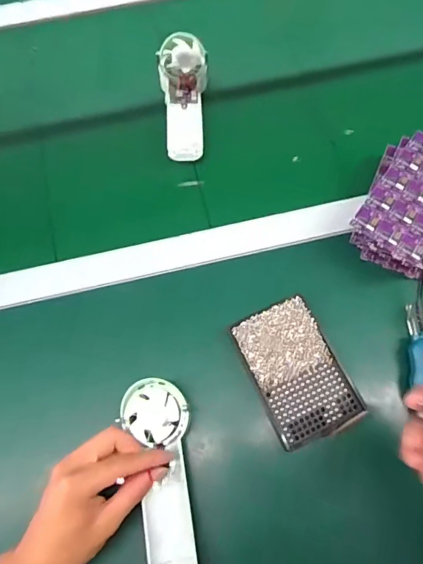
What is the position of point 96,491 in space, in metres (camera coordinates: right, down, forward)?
(-0.094, 0.173, 0.364)

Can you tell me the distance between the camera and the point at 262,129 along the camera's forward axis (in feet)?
1.843

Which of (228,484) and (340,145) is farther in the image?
(340,145)

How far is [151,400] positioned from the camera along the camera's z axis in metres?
0.409

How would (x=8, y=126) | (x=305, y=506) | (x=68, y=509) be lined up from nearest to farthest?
(x=68, y=509)
(x=305, y=506)
(x=8, y=126)

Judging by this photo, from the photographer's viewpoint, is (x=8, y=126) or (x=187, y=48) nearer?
(x=187, y=48)

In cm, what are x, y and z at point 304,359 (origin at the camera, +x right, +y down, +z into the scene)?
(9.5, 7.9, 44.5)

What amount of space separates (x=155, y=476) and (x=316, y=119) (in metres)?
0.470

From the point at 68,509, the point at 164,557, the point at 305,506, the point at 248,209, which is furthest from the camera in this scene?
the point at 248,209

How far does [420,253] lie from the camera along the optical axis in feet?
1.395

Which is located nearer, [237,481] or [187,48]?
[237,481]

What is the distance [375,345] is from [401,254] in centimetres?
10.8

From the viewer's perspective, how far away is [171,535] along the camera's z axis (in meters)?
0.392

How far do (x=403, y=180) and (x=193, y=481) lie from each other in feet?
1.237

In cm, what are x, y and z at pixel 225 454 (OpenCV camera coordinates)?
(1.5, 18.1, 45.7)

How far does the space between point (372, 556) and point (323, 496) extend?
63 millimetres

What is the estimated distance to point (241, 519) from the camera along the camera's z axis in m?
0.432

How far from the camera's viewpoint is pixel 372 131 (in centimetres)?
56.3

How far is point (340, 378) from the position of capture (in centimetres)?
44.0

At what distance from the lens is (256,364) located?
445 mm

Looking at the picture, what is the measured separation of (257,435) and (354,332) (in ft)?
0.509

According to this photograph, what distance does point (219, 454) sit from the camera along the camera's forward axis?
45.8 centimetres

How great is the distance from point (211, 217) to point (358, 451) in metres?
0.306
